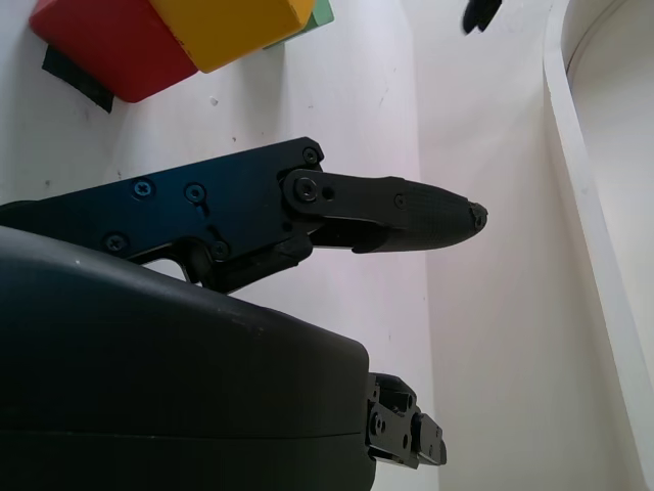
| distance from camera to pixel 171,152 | 8.0 in |
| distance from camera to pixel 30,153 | 5.8 in |
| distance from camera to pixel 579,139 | 21.8 in |
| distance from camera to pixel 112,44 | 6.1 in |
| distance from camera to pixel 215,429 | 2.5 in |
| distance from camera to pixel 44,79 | 6.1 in |
